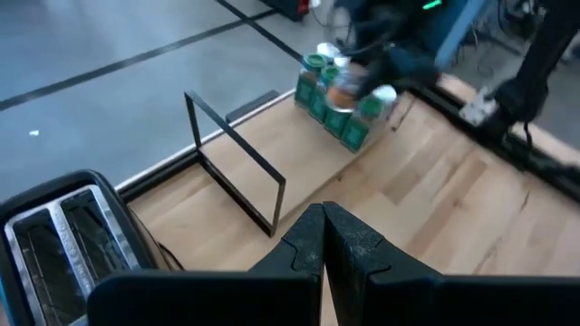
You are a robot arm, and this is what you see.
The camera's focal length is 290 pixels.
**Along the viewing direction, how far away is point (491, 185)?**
Approx. 0.64 meters

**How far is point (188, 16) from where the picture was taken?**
Approx. 2.26 meters

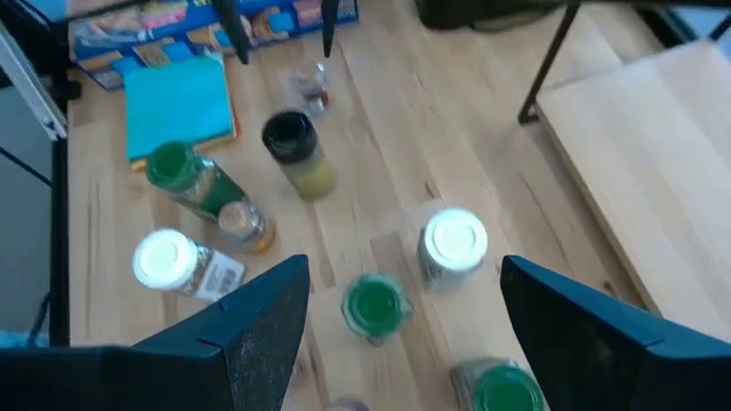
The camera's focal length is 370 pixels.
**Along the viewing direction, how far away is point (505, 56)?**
Approx. 0.45 meters

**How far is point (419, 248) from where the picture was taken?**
Approx. 0.33 meters

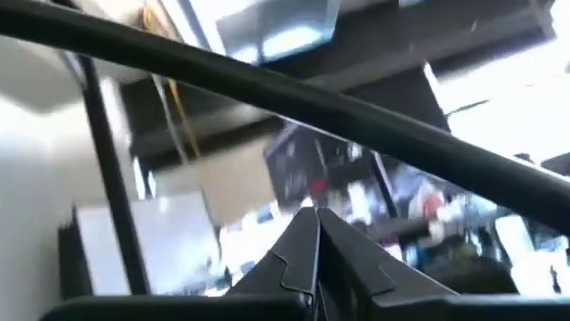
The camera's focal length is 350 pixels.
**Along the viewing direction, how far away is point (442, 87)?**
Approx. 3.12 meters

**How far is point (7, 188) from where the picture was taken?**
Approx. 2.24 meters

